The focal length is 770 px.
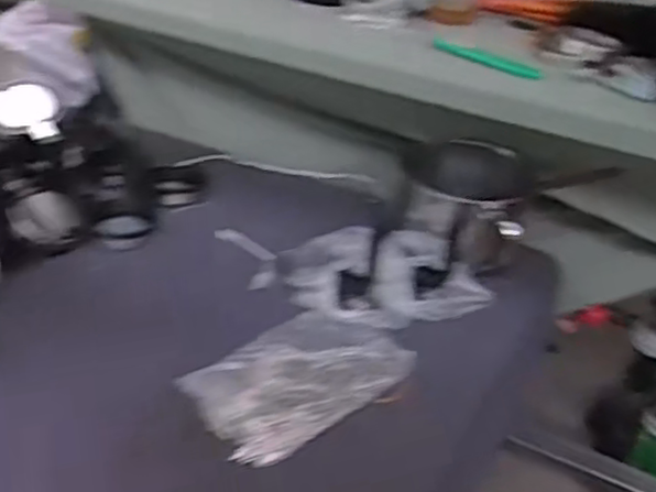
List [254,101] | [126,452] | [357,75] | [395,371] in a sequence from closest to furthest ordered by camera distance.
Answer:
[126,452]
[395,371]
[357,75]
[254,101]

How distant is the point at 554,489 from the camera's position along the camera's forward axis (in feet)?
3.645

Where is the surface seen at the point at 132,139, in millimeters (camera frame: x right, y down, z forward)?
(-232, -127, 915)

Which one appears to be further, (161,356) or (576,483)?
(576,483)

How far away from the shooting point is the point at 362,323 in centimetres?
66.8

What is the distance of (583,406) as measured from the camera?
48.07 inches

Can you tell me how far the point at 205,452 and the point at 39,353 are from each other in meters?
0.174

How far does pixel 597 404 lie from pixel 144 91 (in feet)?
2.684

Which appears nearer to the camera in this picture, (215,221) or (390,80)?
(390,80)

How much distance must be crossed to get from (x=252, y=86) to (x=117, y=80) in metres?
0.227

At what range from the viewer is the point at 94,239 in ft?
2.499

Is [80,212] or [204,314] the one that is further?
[80,212]

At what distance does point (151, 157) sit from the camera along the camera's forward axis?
3.014ft

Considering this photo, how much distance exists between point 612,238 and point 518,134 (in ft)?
0.781

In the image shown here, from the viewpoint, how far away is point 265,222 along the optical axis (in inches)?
31.94

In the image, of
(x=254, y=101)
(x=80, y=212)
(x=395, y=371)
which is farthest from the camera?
(x=254, y=101)

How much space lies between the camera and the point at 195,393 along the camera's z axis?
0.595 m

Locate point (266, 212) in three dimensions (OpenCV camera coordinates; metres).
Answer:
(-0.065, -0.035, 0.822)

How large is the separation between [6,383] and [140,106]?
524mm

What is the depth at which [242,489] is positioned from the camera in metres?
0.528

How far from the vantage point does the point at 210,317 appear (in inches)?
26.74

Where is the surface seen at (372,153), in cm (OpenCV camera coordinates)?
(5.2, -10.8, 90.4)

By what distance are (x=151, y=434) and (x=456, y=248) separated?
308 millimetres
